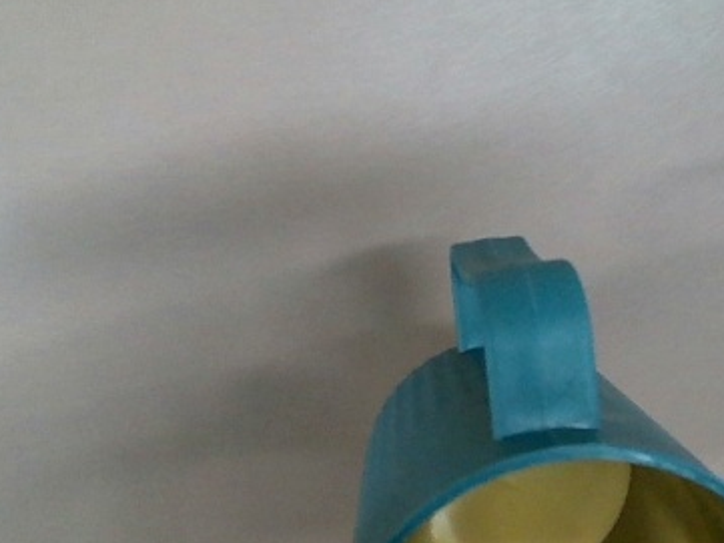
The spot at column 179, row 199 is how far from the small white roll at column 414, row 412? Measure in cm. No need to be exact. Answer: Not in view.
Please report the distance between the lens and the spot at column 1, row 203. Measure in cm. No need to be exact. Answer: 28 cm.
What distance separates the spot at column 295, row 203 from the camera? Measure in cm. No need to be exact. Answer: 27 cm.
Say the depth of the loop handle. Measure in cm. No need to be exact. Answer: 12 cm.
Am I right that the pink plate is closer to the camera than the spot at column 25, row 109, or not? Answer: Can't see any pink plate.
